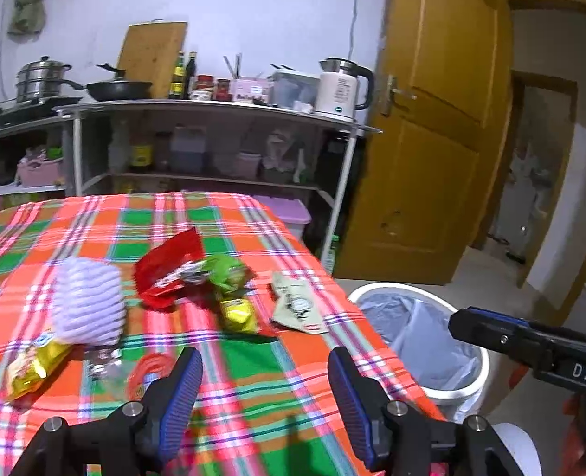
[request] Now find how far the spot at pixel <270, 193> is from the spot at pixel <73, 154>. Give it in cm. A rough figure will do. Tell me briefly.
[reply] Just about 88 cm.
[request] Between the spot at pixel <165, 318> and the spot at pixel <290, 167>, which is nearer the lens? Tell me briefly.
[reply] The spot at pixel <165, 318>, I think.
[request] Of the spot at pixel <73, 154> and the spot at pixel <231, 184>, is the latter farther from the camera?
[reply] Yes.
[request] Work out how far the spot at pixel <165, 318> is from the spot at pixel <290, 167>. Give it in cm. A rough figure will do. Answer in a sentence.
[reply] I get 113 cm.
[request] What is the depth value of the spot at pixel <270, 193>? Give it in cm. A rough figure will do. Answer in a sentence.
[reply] The depth is 132 cm.
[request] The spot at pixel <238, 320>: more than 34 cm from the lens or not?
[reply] No.
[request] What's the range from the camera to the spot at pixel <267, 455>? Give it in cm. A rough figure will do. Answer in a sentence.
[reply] I'd estimate 14 cm.
